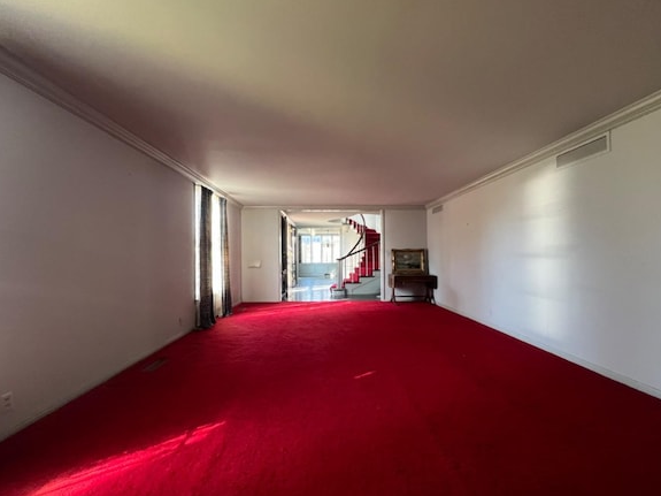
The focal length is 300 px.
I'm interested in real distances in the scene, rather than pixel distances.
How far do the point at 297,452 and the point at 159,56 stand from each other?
263 centimetres

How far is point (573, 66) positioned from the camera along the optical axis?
1.99 meters

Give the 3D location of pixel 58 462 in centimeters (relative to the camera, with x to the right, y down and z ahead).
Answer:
(-166, 130, 177)

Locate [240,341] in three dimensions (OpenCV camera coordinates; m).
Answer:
(-1.30, 1.35, 4.25)

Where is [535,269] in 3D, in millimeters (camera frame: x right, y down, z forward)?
(2683, 288, 3885)

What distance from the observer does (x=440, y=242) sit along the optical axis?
271 inches

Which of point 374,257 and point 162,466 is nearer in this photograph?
point 162,466

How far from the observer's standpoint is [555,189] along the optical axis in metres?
3.55

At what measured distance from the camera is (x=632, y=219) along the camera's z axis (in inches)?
106

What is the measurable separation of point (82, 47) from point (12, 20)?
0.29m

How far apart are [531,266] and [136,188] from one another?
16.5ft

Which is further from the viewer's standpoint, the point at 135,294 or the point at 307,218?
the point at 307,218

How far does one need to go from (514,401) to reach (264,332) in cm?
345

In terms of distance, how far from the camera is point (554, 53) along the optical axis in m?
1.85

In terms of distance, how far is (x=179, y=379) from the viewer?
2.96 m

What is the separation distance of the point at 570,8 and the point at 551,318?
330 centimetres

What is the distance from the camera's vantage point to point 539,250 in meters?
3.80

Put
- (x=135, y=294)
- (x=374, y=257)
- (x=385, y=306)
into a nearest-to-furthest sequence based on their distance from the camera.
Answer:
1. (x=135, y=294)
2. (x=385, y=306)
3. (x=374, y=257)

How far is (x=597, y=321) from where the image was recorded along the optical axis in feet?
9.91

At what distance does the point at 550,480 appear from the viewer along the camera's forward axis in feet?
5.32

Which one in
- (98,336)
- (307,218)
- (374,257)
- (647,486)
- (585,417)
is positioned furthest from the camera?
(307,218)

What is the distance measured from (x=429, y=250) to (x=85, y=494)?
724cm

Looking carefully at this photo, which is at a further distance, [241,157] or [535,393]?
[241,157]
